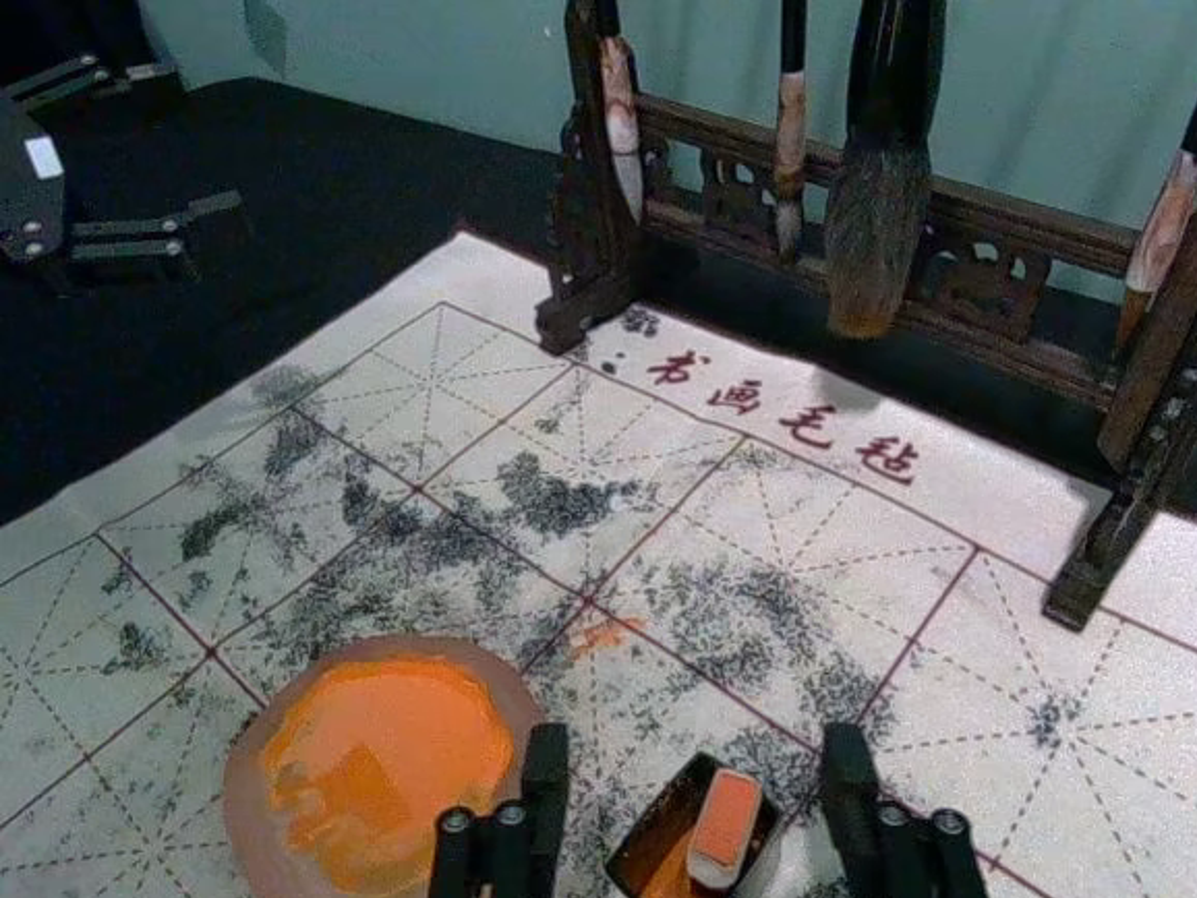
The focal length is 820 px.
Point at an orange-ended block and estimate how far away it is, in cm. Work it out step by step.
Pixel: (730, 812)
Edge pixels: (705, 886), (741, 774)
Size in the image = sqrt((741 - 705)^2 + (886 - 774)^2) = 118 px
Actual size ≈ 2.6 cm
Depth = focal length * actual size / size in the image = 820 * 2.6 / 118 = 18.1 cm
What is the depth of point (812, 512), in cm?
30.4
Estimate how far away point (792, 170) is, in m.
0.28
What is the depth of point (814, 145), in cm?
28.1
